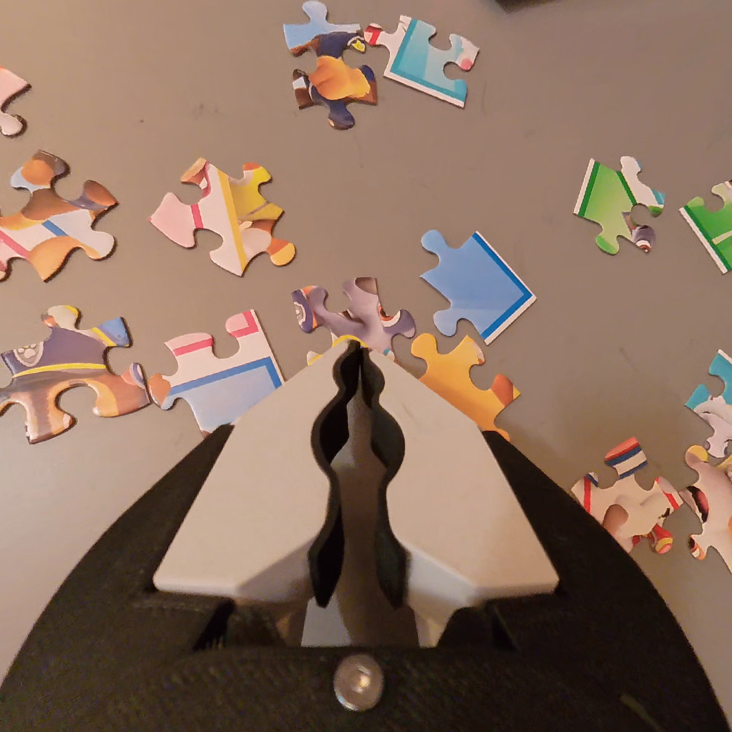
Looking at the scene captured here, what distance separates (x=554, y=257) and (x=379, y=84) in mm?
106

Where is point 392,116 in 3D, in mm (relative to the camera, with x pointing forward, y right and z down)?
(189, 11, -106)

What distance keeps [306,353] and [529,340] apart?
0.09 meters

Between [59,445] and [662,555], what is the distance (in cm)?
22.5

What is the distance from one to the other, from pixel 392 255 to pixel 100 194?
11.0 cm

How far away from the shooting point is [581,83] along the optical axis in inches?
8.25

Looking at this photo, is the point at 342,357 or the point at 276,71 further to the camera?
the point at 276,71

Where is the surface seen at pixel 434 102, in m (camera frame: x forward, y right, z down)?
(0.194, 0.030, -0.114)

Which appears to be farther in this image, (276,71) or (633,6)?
(633,6)

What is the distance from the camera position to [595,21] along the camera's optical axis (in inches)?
8.63

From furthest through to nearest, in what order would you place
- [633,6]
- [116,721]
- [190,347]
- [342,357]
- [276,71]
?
[633,6], [276,71], [190,347], [342,357], [116,721]

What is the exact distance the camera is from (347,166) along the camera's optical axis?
180 millimetres

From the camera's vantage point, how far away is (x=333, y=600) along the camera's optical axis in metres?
0.14

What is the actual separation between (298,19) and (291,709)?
23.7cm

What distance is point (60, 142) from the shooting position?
162 mm

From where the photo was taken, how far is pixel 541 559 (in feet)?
0.22

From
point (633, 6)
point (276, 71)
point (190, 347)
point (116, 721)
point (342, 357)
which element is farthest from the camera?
point (633, 6)

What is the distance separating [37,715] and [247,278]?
0.448 ft

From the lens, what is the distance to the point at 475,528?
72mm

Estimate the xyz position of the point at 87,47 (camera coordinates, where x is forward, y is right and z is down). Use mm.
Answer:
(172, -107, -122)

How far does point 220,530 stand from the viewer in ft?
0.23

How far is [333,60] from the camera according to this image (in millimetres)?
189
